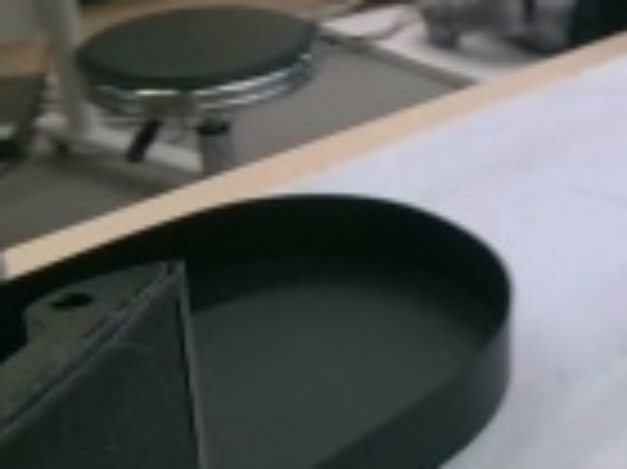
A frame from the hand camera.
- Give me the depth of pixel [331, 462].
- 0.268 m
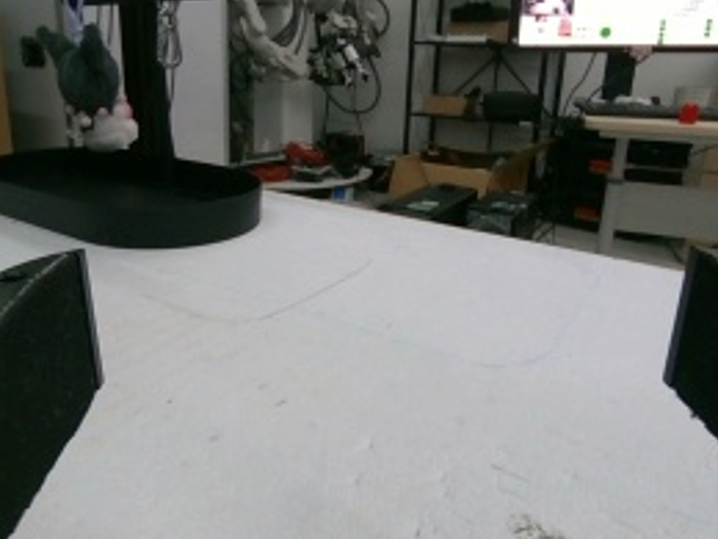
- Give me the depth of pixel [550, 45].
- 1.641 m
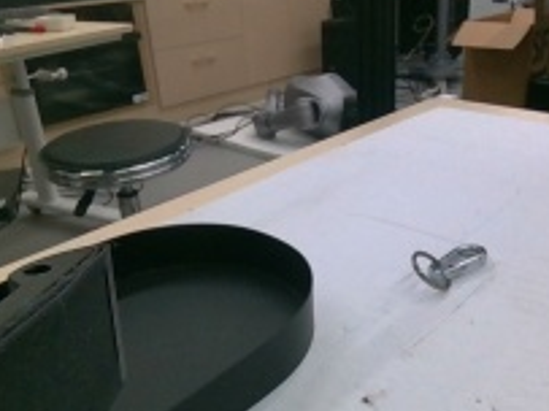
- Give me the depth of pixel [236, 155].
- 2.570 m
